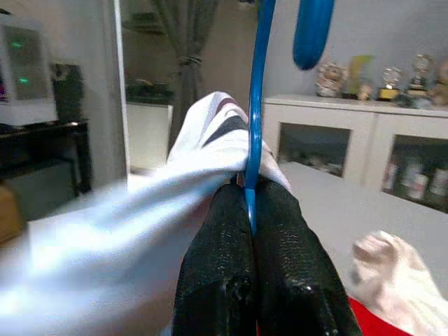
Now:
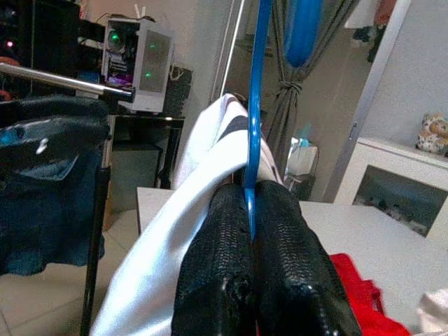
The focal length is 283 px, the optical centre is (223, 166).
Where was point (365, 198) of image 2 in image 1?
[286, 154]
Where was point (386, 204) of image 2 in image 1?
[305, 155]
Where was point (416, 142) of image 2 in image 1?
[315, 90]
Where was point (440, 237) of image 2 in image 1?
[354, 171]
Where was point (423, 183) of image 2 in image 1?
[331, 127]
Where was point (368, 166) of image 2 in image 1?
[281, 123]
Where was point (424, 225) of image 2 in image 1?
[340, 165]
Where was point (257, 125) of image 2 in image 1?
moved
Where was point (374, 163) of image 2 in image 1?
[286, 120]
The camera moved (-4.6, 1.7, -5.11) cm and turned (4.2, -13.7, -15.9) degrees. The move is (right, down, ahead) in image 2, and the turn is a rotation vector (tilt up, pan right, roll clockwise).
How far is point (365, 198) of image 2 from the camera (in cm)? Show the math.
In image 1: (286, 154)
Lens distortion: small
Corrected for the turn = (286, 154) rotated by (-4.2, 13.7, 15.9) degrees = (360, 204)
Parallax in y = 204 − 198 = 6 px, too small to triangulate
Depth by eye ≈ 105.6 cm
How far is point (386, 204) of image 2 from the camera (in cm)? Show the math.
In image 1: (305, 155)
Lens distortion: small
Corrected for the turn = (305, 155) rotated by (-4.2, 13.7, 15.9) degrees = (382, 211)
Parallax in y = 211 − 204 = 7 px, too small to triangulate
Depth by eye ≈ 101.7 cm
